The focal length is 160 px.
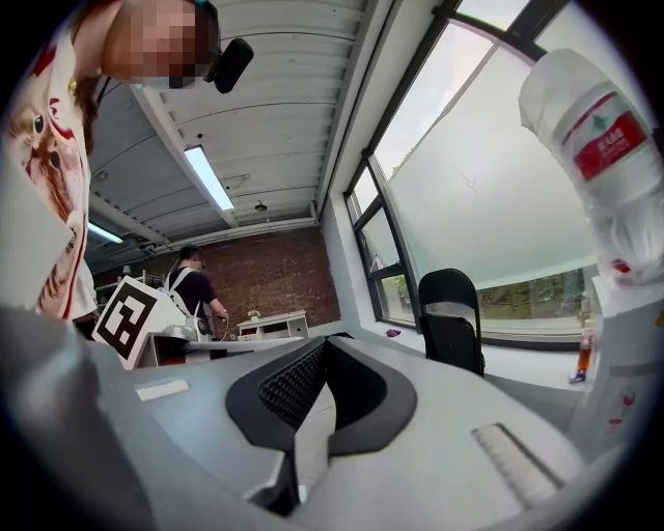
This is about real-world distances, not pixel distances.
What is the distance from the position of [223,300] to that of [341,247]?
100.22 inches

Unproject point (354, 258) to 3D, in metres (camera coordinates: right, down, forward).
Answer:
(0.385, -0.052, 2.311)

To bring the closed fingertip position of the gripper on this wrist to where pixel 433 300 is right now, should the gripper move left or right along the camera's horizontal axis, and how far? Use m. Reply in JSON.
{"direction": "right", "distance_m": 0.625}

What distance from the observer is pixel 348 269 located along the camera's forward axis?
2.29 meters

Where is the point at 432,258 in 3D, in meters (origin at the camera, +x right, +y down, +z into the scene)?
(0.882, -0.030, 1.198)

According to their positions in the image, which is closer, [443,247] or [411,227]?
[443,247]

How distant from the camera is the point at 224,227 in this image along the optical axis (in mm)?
3049

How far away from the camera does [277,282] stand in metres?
3.07

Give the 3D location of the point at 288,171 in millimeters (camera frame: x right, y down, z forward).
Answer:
(-583, -1346, 2113)

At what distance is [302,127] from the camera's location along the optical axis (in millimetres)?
1452

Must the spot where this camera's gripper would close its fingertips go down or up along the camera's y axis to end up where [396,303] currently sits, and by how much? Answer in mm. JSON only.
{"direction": "down", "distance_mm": 480}

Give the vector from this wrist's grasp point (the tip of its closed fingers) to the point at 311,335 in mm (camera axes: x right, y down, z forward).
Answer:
(-322, 1405, 2847)

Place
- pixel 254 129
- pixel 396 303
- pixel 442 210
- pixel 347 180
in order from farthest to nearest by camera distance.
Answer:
pixel 347 180 > pixel 396 303 > pixel 254 129 > pixel 442 210

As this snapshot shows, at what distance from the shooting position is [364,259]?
2283mm

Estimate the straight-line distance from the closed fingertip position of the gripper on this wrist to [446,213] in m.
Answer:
1.29

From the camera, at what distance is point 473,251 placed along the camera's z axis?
2.681 feet

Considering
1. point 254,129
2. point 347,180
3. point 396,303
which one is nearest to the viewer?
point 254,129

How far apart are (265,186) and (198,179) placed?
3.459 feet

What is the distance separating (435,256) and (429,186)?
1.884ft

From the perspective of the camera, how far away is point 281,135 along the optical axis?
1492 millimetres

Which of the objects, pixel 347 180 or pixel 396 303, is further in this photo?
pixel 347 180

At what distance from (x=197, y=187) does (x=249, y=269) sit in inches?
71.37

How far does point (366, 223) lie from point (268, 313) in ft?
8.04

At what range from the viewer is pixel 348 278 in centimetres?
235.3

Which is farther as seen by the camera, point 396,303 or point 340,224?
point 340,224

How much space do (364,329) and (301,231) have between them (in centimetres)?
235.0

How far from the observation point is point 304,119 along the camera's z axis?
136.5 cm
